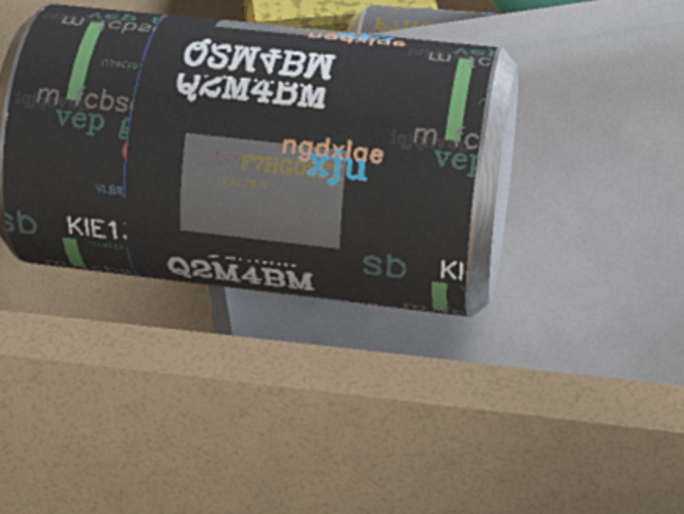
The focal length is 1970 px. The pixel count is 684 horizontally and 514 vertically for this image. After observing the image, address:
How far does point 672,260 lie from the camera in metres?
0.532

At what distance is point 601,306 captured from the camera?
0.526 metres

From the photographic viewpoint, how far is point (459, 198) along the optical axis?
45.1 centimetres

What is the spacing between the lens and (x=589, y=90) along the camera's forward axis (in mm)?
551

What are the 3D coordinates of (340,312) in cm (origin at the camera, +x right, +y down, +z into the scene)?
(0.0, 1.5, 52.3)

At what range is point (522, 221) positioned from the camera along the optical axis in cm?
53.5

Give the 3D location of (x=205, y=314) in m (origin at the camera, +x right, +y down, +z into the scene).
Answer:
(-0.040, 0.017, 0.577)

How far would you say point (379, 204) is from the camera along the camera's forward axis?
1.491 ft

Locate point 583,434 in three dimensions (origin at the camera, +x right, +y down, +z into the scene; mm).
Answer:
(46, 34, 382)

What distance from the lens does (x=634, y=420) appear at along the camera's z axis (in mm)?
379

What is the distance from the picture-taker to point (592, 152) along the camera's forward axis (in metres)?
0.544

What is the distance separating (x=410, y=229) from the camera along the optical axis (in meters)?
0.455
